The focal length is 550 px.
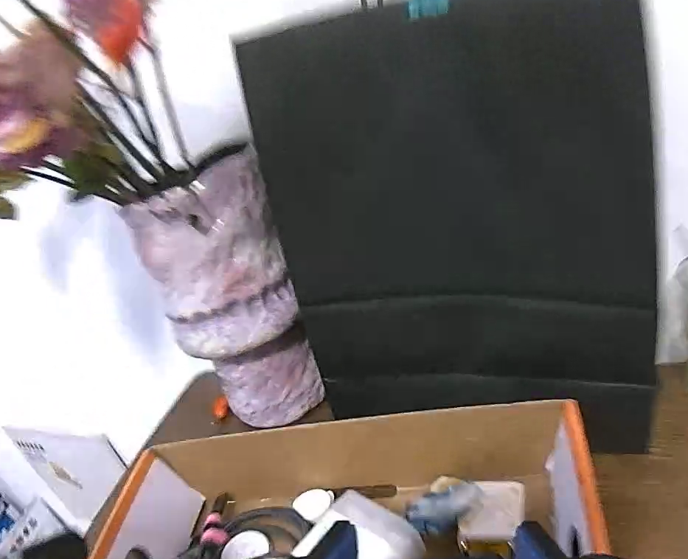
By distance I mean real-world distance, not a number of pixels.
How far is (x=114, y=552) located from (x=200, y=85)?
0.378 metres

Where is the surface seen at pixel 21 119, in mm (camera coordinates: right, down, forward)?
(-196, -106, 281)

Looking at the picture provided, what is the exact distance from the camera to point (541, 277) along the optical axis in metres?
0.325

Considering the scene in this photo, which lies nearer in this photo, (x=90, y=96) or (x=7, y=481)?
(x=90, y=96)

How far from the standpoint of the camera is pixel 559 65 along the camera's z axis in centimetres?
26.2

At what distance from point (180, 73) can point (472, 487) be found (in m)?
0.412

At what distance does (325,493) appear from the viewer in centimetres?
38.6

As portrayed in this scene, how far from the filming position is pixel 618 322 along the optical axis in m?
0.312

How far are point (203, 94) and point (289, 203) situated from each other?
17.1cm

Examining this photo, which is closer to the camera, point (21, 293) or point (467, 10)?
point (467, 10)

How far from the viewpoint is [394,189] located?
34.2cm

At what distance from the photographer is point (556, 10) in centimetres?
25.0

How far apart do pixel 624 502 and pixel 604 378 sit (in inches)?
3.43

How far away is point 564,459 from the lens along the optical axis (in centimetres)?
30.0

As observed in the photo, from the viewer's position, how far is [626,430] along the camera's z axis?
0.342 meters

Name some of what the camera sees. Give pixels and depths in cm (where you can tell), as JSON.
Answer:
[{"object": "tall black paper bag", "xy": [467, 205], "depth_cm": 32.8}, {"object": "white bottle", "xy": [377, 535], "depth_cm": 29.8}, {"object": "orange-edged cardboard box", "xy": [574, 463], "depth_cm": 27.5}, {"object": "coiled cable", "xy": [266, 520]}, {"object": "purple vase", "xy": [237, 305], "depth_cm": 42.8}, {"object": "white round disc", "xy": [313, 502]}]

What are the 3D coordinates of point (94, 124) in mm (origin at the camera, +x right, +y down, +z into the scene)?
(-166, -109, 328)

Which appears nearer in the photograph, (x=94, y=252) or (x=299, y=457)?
(x=299, y=457)
